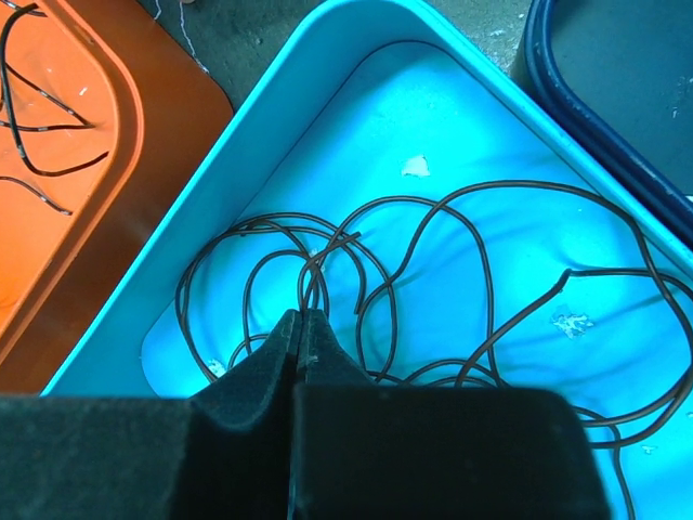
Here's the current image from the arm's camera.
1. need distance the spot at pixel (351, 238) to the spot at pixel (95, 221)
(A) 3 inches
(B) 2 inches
A
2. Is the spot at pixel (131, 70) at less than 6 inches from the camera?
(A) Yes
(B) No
A
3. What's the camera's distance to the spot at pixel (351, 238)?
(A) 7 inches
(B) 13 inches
A
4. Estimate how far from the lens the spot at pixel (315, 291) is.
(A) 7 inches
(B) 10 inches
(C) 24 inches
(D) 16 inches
A
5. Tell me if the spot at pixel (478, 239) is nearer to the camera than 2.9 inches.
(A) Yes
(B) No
B
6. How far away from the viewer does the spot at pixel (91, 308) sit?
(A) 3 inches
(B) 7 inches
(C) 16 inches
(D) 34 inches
B
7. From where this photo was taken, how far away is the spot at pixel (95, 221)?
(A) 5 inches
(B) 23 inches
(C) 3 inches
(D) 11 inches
A
